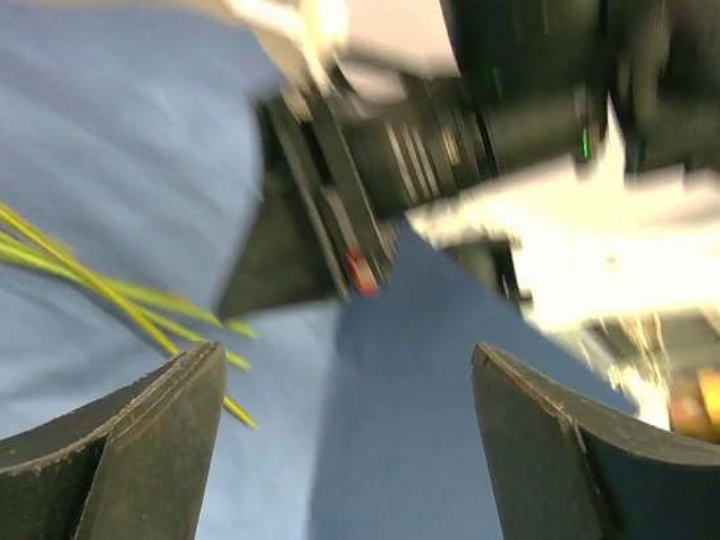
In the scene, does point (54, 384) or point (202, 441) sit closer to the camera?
point (202, 441)

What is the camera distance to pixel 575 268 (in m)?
0.356

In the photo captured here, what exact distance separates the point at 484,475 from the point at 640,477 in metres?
0.308

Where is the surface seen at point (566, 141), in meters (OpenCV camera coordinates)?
(0.085, -0.053, 0.215)

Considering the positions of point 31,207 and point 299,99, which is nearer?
point 299,99

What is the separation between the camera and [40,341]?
291 mm

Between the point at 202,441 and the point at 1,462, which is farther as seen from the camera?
the point at 202,441

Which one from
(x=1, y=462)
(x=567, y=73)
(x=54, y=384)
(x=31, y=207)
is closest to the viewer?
(x=1, y=462)

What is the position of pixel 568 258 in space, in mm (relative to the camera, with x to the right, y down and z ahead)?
(144, -8, 359)

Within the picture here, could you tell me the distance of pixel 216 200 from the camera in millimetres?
415

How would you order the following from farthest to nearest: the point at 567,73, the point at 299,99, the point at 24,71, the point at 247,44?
the point at 247,44 → the point at 24,71 → the point at 299,99 → the point at 567,73

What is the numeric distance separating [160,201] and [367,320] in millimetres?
183

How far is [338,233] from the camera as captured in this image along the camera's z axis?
0.231 meters

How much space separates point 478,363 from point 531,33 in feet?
0.368

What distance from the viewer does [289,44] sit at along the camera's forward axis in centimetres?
56.2

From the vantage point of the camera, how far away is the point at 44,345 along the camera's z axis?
11.48 inches

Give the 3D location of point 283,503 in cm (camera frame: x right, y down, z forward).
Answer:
(-5.2, 15.9, 34.5)

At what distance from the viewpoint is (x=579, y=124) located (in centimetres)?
21.0

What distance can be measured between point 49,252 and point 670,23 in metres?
0.325

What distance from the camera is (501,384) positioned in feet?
0.393

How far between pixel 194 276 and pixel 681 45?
31.1cm

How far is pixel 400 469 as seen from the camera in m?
0.368

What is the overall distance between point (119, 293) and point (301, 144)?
18.0 centimetres
